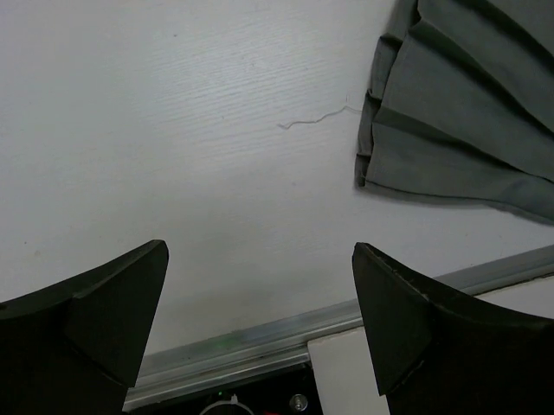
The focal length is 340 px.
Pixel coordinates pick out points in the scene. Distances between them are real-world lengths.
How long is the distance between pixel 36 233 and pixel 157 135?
5.86 inches

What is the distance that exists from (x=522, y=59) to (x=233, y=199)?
316mm

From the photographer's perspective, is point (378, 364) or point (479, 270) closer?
point (378, 364)

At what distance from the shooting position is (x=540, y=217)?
361 mm

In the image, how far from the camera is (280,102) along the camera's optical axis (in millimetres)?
325

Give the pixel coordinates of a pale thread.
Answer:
(313, 119)

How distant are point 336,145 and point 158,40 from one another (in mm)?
193

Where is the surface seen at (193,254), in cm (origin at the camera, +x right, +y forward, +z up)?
(-7.6, 33.5, -4.3)

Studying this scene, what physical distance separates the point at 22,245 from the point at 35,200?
0.047 m

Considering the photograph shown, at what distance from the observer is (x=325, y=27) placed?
320mm

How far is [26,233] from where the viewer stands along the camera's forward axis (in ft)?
1.048

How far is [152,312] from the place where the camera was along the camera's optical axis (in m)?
0.135

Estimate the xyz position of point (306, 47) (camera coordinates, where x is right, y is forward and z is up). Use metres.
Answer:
(0.035, 0.321, 0.155)

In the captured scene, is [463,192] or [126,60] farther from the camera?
[463,192]

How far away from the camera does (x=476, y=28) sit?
0.318 m

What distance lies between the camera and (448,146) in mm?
339

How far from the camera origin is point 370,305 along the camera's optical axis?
12.4cm
